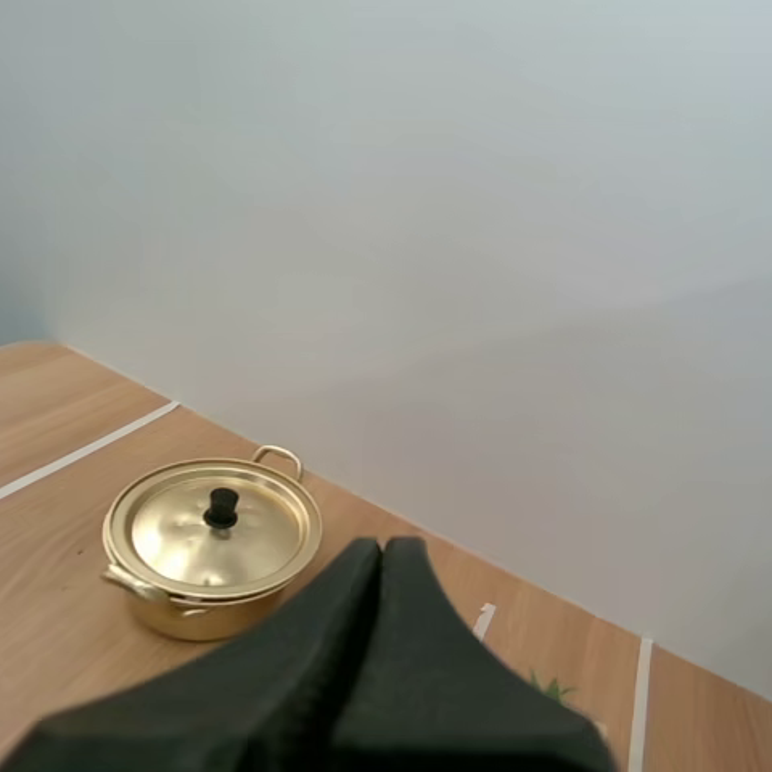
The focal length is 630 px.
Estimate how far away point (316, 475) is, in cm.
73.1
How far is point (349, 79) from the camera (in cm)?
55.3
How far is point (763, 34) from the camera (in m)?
0.441
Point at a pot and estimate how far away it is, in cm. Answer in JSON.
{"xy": [208, 537], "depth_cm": 50.0}
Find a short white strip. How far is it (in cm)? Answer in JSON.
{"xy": [105, 441], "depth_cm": 67.5}
